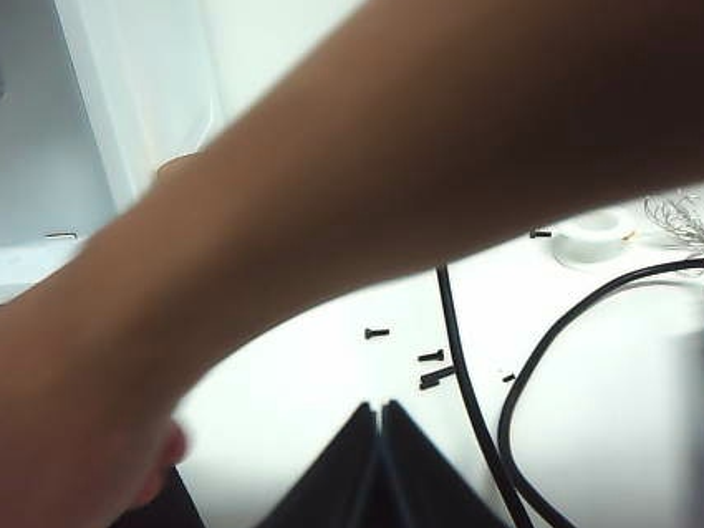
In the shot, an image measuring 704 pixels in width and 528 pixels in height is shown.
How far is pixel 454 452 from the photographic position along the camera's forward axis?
1.036 feet

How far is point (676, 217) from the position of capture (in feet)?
1.477

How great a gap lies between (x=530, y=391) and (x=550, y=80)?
0.802ft

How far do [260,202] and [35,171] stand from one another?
370 mm

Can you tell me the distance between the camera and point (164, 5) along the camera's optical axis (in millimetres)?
509

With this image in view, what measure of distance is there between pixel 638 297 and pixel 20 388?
30.9 centimetres

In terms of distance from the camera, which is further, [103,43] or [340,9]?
[340,9]

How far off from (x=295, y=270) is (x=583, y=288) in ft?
0.932

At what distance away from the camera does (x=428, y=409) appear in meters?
0.341

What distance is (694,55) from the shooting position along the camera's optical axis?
0.110 meters

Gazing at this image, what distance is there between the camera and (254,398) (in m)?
0.361

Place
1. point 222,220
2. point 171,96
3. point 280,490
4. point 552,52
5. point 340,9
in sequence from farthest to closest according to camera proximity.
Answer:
point 340,9 > point 171,96 > point 280,490 > point 222,220 > point 552,52

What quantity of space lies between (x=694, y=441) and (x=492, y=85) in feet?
0.783

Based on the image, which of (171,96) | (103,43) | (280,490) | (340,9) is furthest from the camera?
(340,9)

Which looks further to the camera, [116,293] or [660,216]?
[660,216]

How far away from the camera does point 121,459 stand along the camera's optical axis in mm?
171

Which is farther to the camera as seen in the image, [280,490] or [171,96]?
[171,96]

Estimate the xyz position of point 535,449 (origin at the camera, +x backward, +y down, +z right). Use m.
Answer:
(-0.316, 0.077, 0.076)

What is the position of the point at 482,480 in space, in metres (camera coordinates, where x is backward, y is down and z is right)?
(-0.302, 0.085, 0.052)

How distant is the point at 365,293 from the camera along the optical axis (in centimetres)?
42.0

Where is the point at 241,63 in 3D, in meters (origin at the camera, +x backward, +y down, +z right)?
(-0.643, -0.173, -0.096)

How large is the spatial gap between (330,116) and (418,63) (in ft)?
0.064

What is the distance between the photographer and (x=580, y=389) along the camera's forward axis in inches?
13.29
